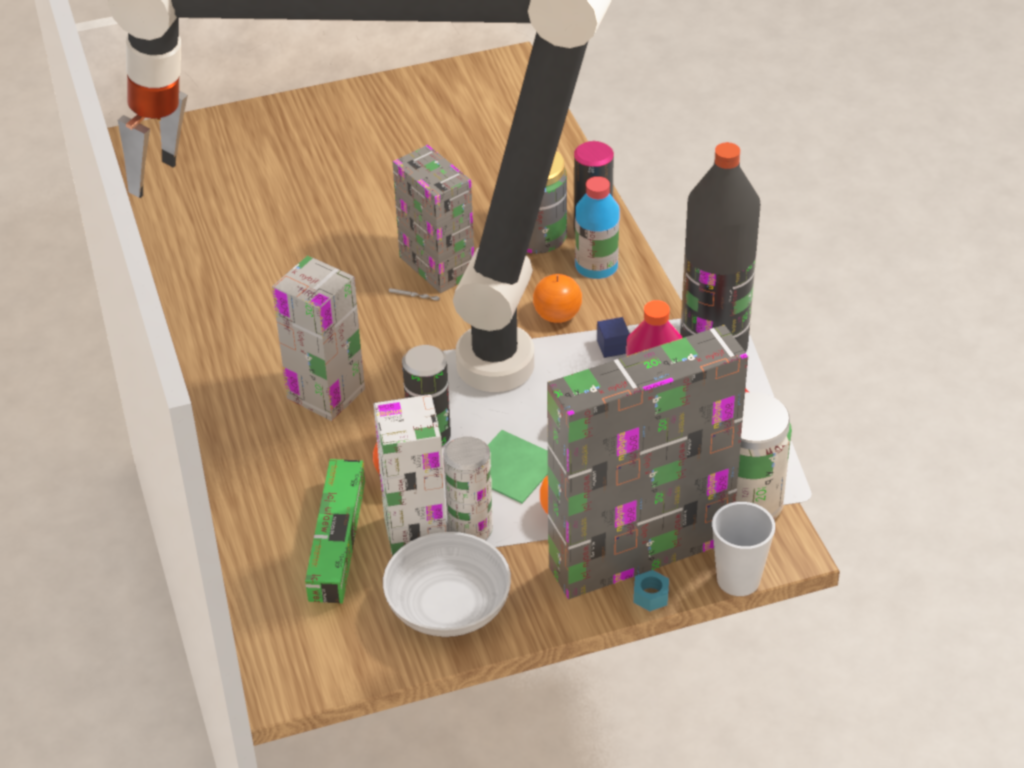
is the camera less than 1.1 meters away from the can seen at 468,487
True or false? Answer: false
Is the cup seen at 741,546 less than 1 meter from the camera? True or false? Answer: false
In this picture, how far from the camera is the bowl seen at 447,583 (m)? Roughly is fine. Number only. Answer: 2.3
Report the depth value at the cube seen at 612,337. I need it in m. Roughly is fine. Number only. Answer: 2.5
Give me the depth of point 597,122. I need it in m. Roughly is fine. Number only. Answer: 4.1
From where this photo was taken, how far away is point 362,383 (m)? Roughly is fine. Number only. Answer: 2.5
